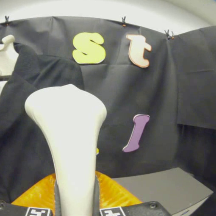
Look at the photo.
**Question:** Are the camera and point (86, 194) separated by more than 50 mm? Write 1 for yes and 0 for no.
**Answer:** 1

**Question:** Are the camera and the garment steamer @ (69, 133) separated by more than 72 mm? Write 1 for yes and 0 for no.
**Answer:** 1

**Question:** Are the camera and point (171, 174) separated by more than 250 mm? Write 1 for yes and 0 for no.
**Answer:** 1

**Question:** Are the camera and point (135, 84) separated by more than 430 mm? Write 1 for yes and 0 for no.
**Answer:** 1

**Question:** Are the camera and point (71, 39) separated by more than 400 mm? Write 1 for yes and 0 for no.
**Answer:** 1

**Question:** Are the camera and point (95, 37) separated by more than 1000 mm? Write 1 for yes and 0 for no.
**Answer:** 0

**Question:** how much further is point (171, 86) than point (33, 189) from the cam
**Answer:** About 824 mm.

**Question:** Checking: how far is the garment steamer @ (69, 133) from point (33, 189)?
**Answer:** About 68 mm.

